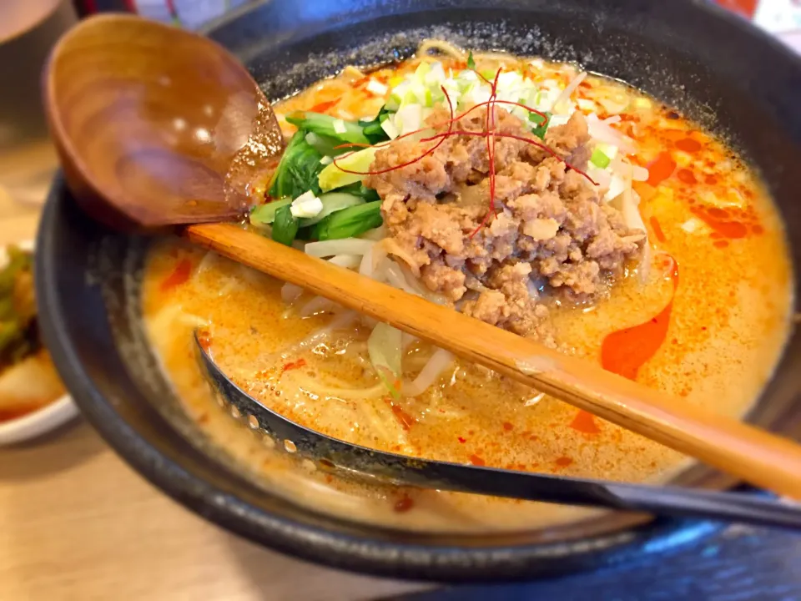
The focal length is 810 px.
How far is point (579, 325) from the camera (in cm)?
22.8
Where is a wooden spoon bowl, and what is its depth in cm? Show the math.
Location: (155, 123)
Opposite edges: (50, 58), (249, 182)
Span in the image = sqrt((249 - 50)**2 + (182 - 58)**2) = 234 px
Physical span ~ 6.5 cm
Depth = focal length * physical span / span in the image = 810 * 6.5 / 234 = 22.5 cm
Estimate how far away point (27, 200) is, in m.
0.293
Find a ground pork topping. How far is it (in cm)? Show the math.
Location: (521, 224)
Opposite edges: (370, 169), (623, 264)
Span in the image = sqrt((623 - 370)**2 + (264 - 169)**2) = 270 px
Physical span ~ 7.3 cm
Depth = focal length * physical span / span in the image = 810 * 7.3 / 270 = 21.9 cm
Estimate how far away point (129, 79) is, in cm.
22.3
